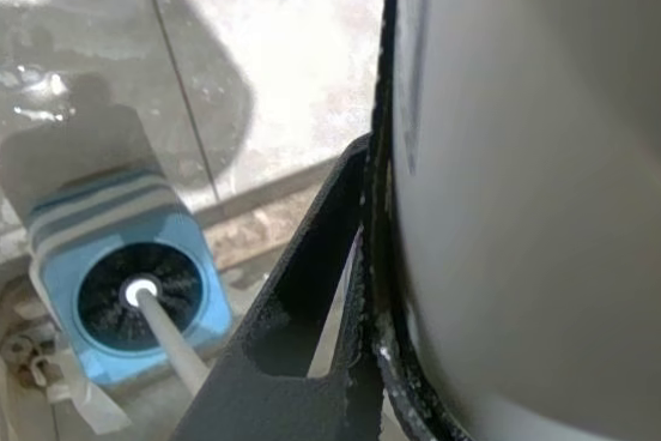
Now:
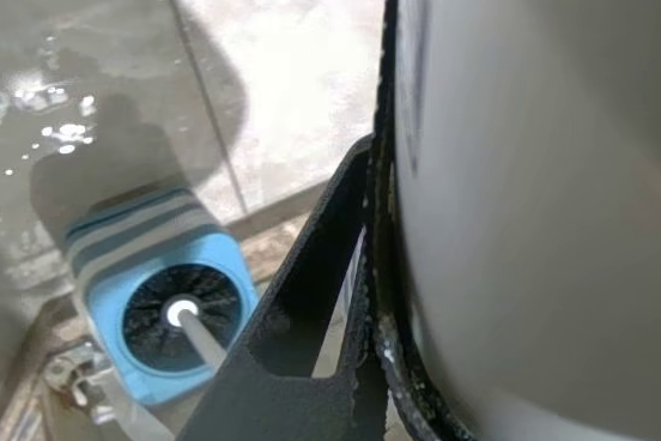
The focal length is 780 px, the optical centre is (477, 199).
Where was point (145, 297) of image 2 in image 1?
[103, 275]
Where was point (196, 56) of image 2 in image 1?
[172, 39]
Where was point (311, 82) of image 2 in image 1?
[289, 70]
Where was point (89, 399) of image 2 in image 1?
[47, 379]
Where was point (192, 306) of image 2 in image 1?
[151, 285]
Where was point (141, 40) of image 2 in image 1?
[116, 20]
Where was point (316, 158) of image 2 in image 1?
[291, 147]
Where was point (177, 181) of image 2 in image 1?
[148, 164]
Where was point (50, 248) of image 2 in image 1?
[17, 226]
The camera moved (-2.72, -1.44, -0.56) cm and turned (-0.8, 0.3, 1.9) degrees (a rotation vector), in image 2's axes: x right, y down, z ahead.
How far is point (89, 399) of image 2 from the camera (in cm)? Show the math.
Match in image 1: (47, 379)
Lens distortion: small
With the camera's turn undone = (47, 379) rotated by (0.8, -0.3, -1.9) degrees = (49, 382)
Disparity in x = 49 - 89 = -40 px
Pixels from centre = 49 - 477 = -428 px
Depth = (focal length * move right - pixels from centre * move ahead) / disparity = (780 * (-2.72) - (-428) * (-0.56)) / (-40) = (-2121.6 - 239.68) / (-40) = -2361.28 / (-40) = 59.0 cm
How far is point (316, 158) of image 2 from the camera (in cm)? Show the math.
Match in image 1: (291, 147)
Lens distortion: small
With the camera's turn undone = (291, 147) rotated by (0.8, -0.3, -1.9) degrees = (285, 142)
Disparity in x = 285 - 316 = -31 px
Pixels from centre = 285 - 477 = -192 px
Depth = (focal length * move right - pixels from centre * move ahead) / disparity = (780 * (-2.72) - (-192) * (-0.56)) / (-31) = (-2121.6 - 107.52) / (-31) = -2229.12 / (-31) = 71.9 cm
